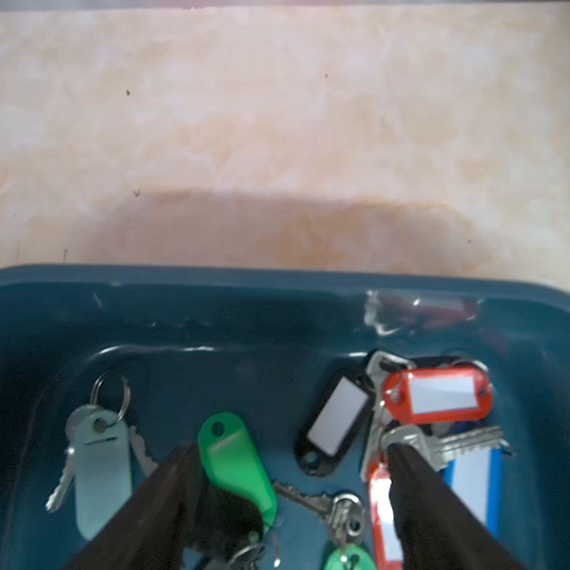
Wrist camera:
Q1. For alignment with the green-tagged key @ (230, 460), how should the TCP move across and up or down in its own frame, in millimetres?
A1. Left by 26 mm; down by 40 mm.

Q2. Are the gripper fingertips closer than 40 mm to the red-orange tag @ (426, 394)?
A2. No.

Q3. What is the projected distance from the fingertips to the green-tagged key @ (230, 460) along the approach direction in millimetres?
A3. 29 mm.

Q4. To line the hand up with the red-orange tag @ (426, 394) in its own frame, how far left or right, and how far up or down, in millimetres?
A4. Right by 62 mm; down by 21 mm.

